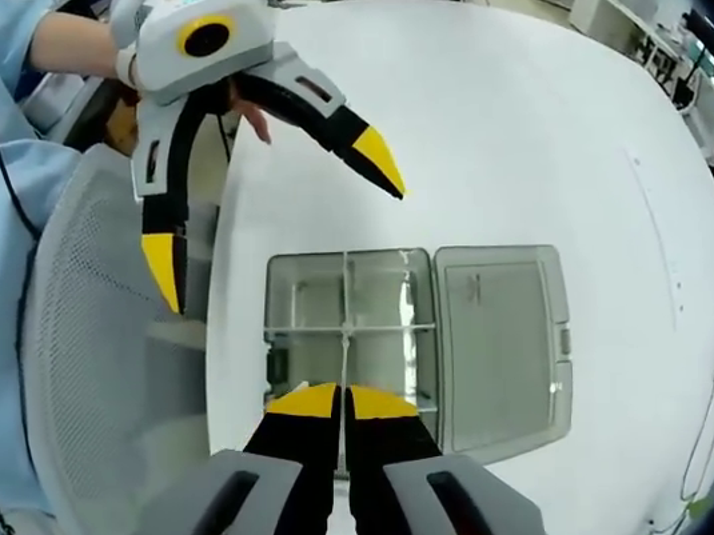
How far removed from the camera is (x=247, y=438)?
7.90 inches

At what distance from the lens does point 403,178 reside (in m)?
0.26

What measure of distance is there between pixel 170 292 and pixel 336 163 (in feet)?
0.67

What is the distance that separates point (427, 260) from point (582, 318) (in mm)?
179

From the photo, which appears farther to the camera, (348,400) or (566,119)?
(566,119)

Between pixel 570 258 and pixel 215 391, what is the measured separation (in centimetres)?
36.1

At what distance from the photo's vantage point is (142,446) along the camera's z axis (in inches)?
6.98

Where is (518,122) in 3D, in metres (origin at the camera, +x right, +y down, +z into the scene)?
(0.204, -0.178, 0.275)

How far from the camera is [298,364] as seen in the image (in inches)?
8.54

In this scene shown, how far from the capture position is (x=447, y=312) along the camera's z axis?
0.19 m

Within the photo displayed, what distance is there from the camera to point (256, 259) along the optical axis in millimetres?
248

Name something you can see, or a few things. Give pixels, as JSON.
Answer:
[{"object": "clear divider", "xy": [344, 335]}]

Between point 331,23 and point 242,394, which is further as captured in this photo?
point 331,23

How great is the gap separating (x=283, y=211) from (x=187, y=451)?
283 millimetres

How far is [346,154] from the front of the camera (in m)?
0.16

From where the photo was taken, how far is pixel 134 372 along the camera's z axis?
7.90 inches

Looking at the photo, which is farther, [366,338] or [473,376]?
[366,338]

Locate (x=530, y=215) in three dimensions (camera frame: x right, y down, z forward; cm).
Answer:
(17.3, -5.0, 23.9)
